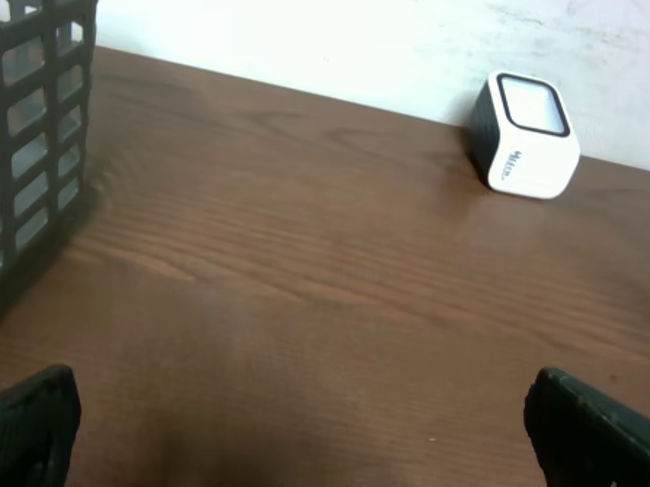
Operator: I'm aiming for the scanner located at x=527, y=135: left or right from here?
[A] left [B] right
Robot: B
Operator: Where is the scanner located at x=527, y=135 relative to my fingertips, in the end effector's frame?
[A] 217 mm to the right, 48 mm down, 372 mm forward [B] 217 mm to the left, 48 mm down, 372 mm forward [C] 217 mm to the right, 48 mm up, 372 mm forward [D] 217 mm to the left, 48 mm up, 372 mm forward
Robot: A
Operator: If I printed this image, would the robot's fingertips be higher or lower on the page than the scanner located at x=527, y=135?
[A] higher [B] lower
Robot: B
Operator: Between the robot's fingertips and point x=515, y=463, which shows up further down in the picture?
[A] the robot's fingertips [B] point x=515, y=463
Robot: B
